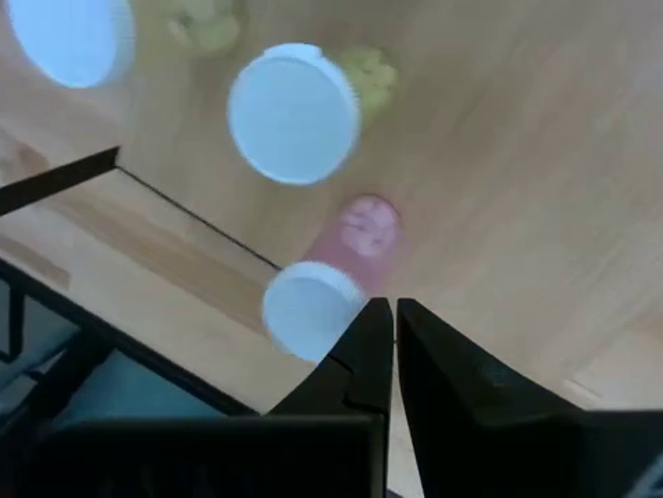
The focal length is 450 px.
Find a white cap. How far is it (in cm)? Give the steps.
Pixel: (294, 105)
Edge pixels: (246, 67), (342, 162)
Size in pixels = √((342 − 246)² + (162 − 67)²) = 135 px
Real size ≈ 2.6 cm
Distance = focal length × real size ÷ size in pixels = 450 × 2.6 ÷ 135 = 8.7 cm
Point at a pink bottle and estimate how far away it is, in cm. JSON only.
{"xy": [319, 292], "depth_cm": 10.5}
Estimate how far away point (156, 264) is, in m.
0.264
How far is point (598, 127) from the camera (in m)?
0.131
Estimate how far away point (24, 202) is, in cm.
14.8
